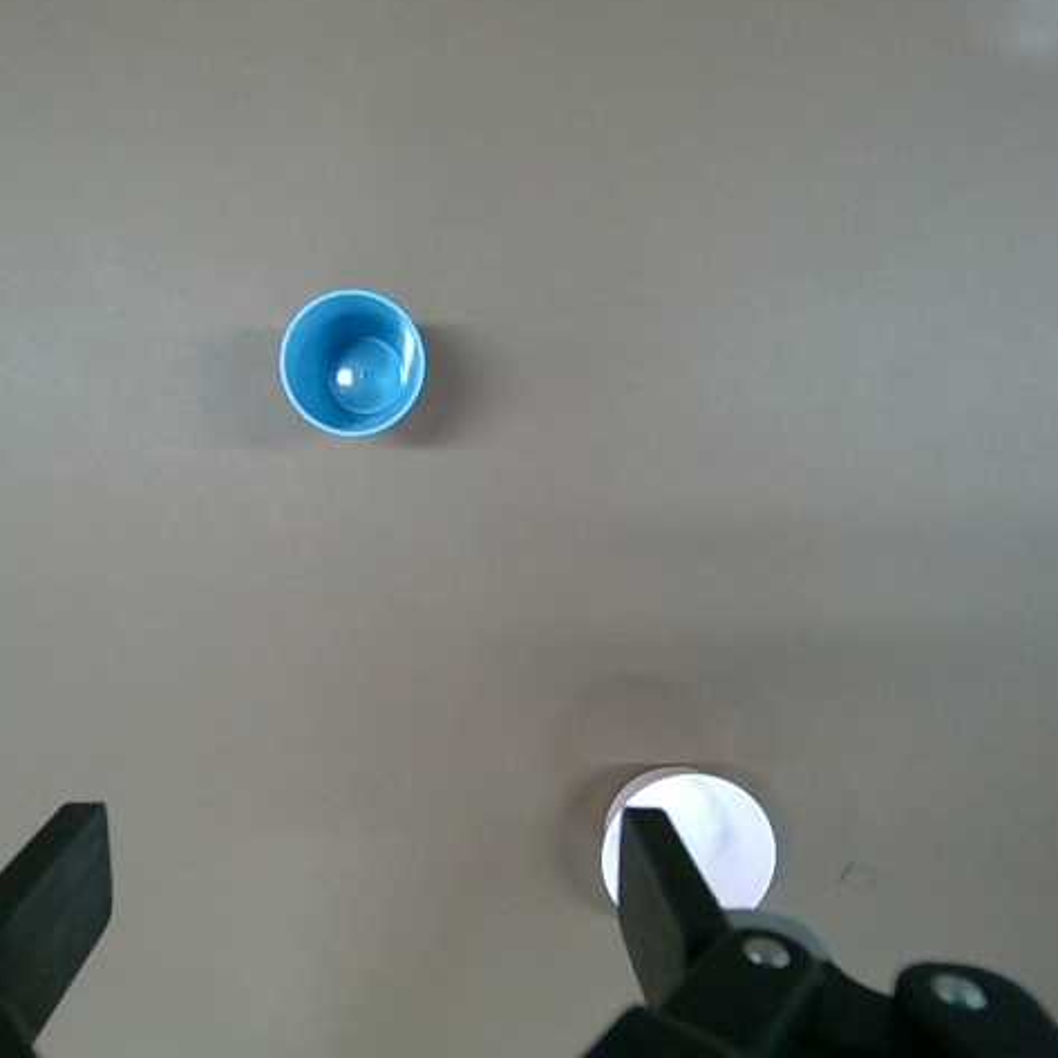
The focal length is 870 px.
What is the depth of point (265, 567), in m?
0.608
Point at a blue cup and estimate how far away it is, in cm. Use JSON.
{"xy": [354, 354], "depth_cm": 57.7}
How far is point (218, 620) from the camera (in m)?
0.613
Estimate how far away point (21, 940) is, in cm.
11.8
